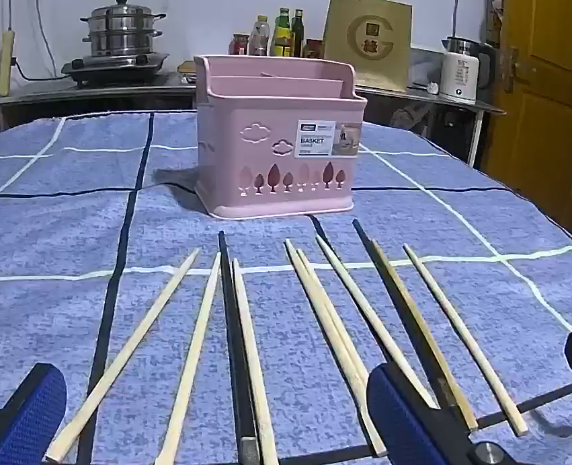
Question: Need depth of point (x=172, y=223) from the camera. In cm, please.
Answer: 33.4

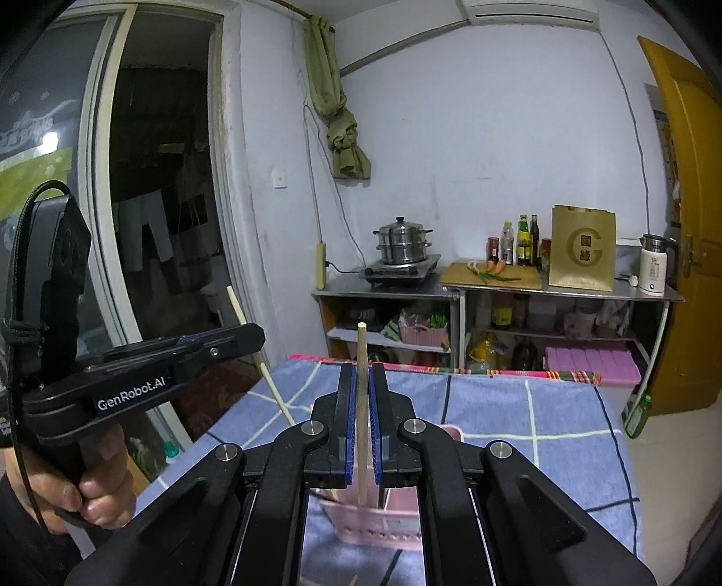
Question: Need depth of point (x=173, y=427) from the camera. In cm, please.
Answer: 85.4

